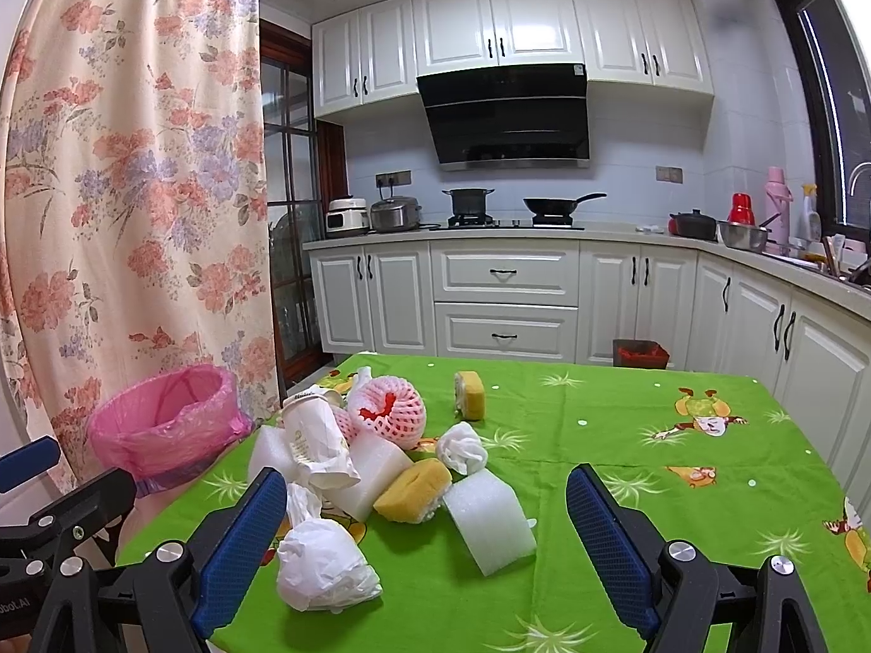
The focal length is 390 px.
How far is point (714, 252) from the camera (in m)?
1.186
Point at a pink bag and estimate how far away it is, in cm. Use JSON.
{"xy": [167, 426], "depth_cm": 39.1}
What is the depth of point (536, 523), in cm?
32.9
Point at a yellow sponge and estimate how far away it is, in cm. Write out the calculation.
Position in the image: (413, 498)
Edge pixels: (392, 521), (443, 465)
Size in pixels = √((443 - 392)² + (521 - 465)²) = 76 px
Real size ≈ 6.9 cm
Distance = focal length · real size / size in pixels = 390 · 6.9 / 76 = 35.4 cm
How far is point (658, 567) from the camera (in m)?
0.069
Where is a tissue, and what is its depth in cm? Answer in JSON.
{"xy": [462, 452], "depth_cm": 39.6}
